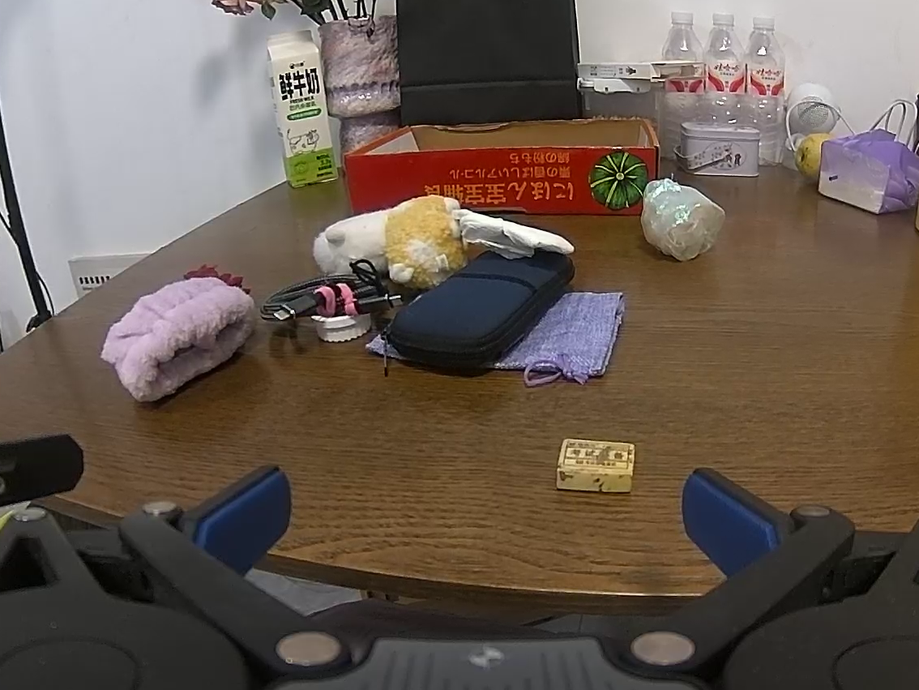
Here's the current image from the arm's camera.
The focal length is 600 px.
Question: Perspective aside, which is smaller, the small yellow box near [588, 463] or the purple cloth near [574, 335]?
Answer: The small yellow box

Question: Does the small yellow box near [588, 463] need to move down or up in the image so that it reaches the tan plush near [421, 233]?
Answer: Up

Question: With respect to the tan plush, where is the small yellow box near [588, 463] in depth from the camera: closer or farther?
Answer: Closer

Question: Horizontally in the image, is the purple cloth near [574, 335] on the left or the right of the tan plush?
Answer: Right

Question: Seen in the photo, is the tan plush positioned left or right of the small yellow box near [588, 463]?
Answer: Left

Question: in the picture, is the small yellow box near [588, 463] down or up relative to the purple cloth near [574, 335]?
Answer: Down

